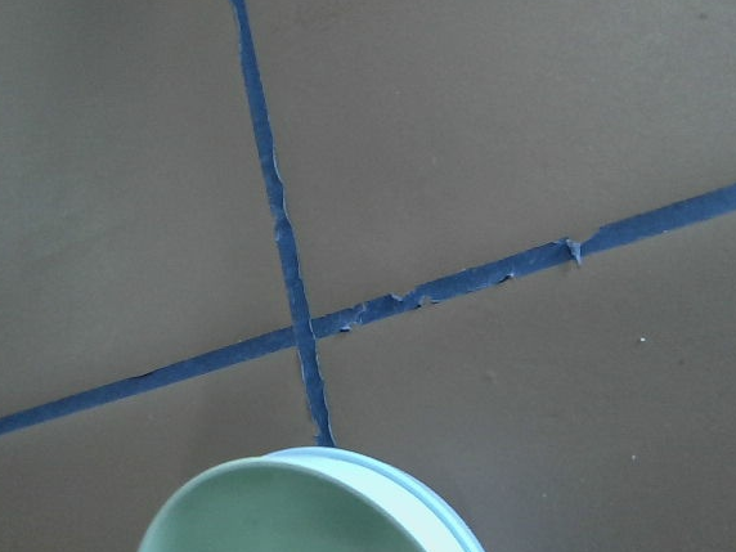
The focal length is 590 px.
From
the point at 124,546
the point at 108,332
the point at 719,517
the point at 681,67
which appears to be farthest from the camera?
the point at 108,332

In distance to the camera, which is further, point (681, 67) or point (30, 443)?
point (30, 443)

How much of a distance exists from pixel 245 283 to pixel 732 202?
221mm

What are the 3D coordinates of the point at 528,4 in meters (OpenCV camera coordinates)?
(0.074, -0.125, 0.273)

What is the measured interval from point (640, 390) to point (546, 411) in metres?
0.037

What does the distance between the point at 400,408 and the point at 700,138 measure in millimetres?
166

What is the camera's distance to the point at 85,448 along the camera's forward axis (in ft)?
1.079

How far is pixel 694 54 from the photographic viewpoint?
241 millimetres

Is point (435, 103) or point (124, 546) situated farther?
point (124, 546)

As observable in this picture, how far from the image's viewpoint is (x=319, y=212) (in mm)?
297

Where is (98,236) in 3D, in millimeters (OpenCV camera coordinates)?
(-159, -23, 352)

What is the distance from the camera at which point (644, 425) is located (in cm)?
22.6

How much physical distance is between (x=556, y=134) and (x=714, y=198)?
0.068m

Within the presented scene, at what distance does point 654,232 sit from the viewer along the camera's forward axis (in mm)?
236

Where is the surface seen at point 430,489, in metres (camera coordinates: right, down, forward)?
(0.027, 0.091, 0.253)

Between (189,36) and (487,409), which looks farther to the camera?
(189,36)

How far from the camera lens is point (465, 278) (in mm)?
263

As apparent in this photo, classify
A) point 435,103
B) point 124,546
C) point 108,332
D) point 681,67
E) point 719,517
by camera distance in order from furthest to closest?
point 108,332, point 124,546, point 435,103, point 681,67, point 719,517

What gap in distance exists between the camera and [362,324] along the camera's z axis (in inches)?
10.94

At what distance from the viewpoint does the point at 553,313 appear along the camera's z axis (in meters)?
0.246

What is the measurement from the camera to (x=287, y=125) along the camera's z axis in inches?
12.32

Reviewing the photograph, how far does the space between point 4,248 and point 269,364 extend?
0.213 metres
